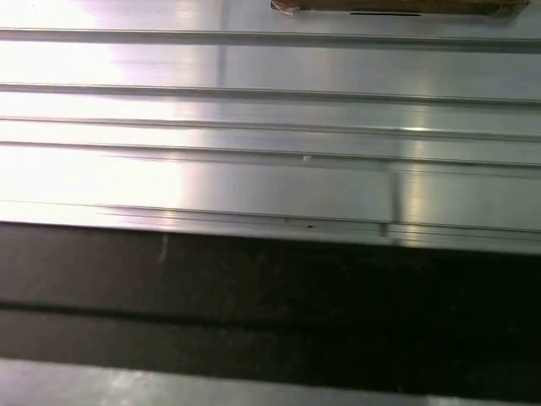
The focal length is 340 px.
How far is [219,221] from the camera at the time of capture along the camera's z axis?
0.706ft

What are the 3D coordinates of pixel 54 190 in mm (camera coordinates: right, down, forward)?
(-148, -11, 228)

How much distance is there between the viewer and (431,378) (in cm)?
17.4

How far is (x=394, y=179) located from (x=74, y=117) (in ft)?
0.715

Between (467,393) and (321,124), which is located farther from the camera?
(321,124)

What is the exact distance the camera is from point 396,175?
215mm

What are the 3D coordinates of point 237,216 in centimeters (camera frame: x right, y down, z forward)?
(-2.2, 0.6, 21.6)

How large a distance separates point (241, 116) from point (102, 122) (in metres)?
0.096

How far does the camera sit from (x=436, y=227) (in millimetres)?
209

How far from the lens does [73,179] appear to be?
0.227m

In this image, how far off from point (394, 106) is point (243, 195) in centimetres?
11.3

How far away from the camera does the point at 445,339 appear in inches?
7.08

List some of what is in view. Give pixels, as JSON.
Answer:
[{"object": "dark band", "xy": [270, 296]}]

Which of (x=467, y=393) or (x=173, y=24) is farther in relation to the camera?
(x=173, y=24)

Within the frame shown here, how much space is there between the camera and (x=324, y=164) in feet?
0.716

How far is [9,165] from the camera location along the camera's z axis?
0.756ft

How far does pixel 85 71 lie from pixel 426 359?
27.7 cm
